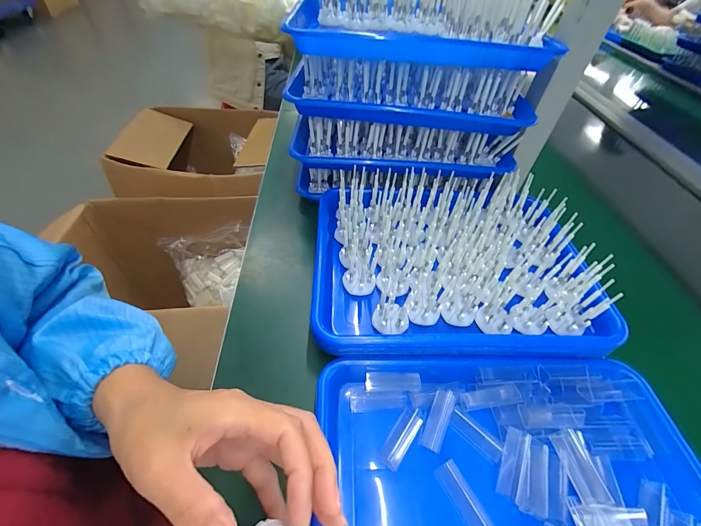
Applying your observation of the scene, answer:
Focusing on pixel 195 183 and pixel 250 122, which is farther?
pixel 250 122

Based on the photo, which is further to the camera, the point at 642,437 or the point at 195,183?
the point at 195,183

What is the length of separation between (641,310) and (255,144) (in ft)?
6.034

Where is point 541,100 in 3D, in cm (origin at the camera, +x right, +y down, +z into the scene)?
(25.9, -22.1, 42.3)

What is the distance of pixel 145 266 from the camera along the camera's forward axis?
92.7 cm

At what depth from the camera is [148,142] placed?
1181mm

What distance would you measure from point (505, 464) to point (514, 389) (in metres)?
0.066

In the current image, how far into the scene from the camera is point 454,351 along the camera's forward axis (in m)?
0.321

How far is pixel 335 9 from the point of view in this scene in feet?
1.547

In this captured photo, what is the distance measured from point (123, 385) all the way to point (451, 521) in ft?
0.904

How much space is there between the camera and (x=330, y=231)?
1.400ft

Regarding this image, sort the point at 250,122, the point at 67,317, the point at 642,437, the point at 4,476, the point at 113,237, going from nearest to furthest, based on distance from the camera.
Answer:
the point at 4,476, the point at 67,317, the point at 642,437, the point at 113,237, the point at 250,122

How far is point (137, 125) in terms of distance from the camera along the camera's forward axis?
1.144 metres

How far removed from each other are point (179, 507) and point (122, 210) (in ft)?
2.831

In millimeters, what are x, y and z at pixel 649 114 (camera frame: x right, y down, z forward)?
(1100, -545, 1144)

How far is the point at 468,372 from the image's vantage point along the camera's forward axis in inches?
12.71

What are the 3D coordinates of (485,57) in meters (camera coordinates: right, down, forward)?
(0.157, -0.239, 0.362)

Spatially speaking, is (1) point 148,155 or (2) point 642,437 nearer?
(2) point 642,437

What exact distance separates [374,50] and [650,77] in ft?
4.609

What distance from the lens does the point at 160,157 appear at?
1.222 metres

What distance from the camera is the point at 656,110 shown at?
1132 millimetres

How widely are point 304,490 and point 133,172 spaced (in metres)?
1.005

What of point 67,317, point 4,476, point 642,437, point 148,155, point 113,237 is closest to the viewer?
point 4,476
